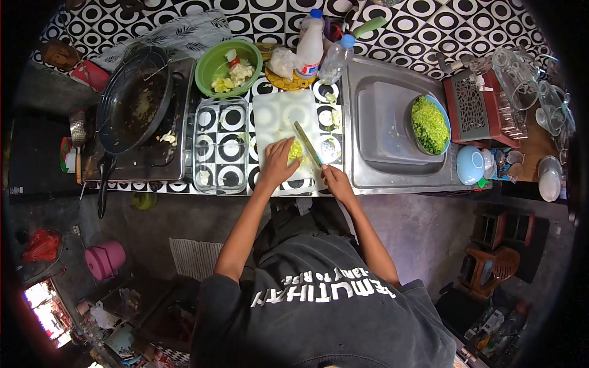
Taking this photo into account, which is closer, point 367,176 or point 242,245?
point 242,245

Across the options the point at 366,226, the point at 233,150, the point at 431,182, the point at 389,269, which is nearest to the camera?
the point at 389,269

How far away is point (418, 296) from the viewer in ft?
0.78

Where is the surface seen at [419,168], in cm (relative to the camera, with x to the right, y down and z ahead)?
(49.4, -3.9, 61.6)

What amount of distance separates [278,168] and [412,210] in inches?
60.82

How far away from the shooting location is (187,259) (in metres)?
1.34

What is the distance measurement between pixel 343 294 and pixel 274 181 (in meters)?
0.34

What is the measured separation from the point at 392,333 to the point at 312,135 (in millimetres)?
543

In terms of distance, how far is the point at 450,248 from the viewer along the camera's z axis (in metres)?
1.63

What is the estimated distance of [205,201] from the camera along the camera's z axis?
4.446 ft

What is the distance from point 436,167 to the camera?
626 mm

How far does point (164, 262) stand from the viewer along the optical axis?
4.358ft

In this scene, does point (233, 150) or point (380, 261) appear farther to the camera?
point (233, 150)

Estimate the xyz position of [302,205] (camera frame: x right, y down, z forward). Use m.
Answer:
(0.063, 0.199, 1.355)

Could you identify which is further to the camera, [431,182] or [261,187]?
[431,182]

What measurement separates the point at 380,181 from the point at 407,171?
13.4cm

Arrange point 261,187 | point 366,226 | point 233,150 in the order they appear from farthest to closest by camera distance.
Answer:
point 233,150
point 261,187
point 366,226

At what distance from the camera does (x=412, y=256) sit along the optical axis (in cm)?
151.1

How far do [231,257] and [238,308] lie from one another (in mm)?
130

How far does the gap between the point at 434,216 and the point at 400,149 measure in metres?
1.54

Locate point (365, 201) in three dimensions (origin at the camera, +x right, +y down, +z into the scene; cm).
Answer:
(58.1, 18.7, 143.9)

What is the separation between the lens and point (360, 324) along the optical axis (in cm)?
16.4

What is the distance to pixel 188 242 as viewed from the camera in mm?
1354
